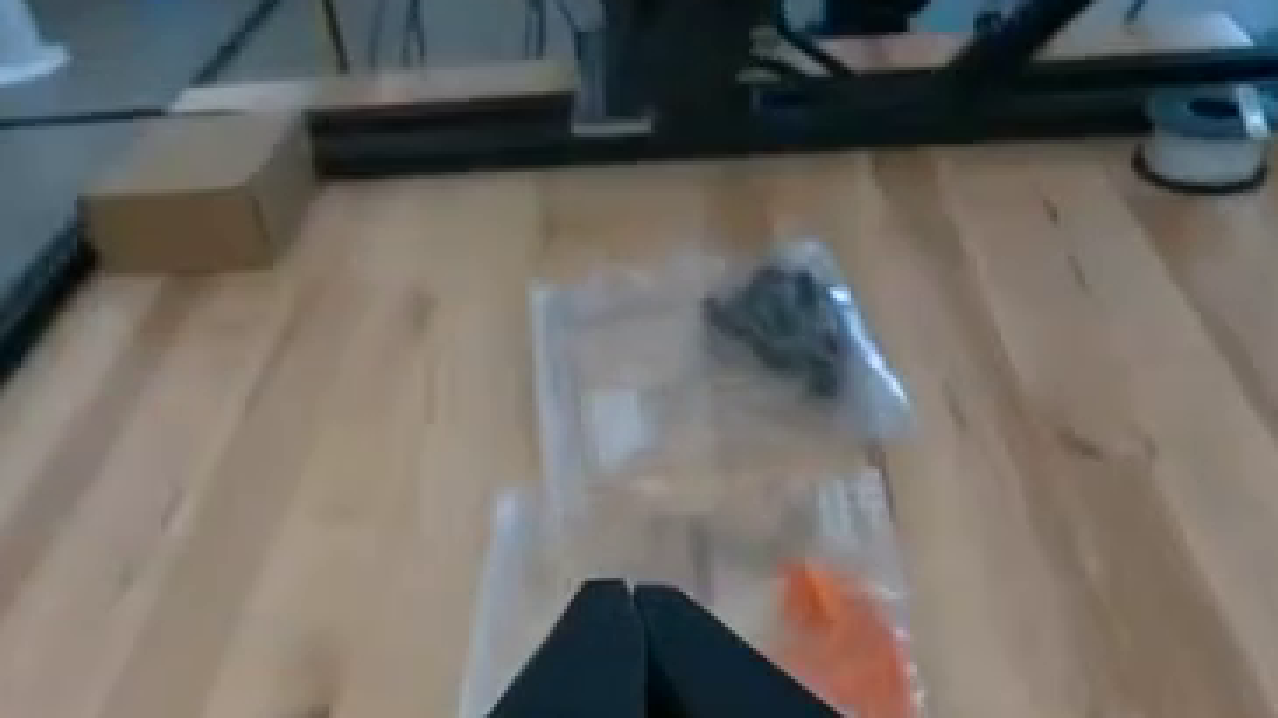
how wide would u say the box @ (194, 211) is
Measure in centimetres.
13.0 centimetres
